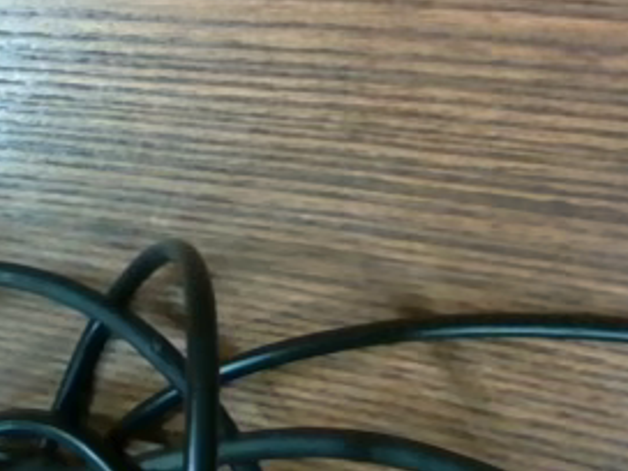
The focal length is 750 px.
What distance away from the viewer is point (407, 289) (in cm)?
11.6

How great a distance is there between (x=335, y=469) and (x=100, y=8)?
83mm

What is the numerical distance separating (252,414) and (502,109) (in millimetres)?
59

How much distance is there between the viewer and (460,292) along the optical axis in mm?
115

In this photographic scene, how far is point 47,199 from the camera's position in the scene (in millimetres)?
123

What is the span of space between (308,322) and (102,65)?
53 millimetres

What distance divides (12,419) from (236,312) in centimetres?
4.1

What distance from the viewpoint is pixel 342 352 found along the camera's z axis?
0.386 ft

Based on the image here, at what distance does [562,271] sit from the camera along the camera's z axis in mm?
113

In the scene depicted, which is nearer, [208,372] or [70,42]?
[208,372]

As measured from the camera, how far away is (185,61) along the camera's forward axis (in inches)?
4.66

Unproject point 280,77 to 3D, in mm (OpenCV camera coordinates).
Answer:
(-6, -24, 117)

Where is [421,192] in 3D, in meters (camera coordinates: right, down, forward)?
(0.015, -0.006, 0.115)

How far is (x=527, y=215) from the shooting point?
0.11m

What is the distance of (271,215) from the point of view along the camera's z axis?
118 millimetres

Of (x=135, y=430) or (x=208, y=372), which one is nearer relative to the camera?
(x=208, y=372)

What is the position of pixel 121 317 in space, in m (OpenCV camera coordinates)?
(-0.030, 0.013, 0.113)

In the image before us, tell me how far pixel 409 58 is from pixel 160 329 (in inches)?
2.24

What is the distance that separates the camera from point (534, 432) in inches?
4.51

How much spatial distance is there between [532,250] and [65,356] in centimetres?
7.6
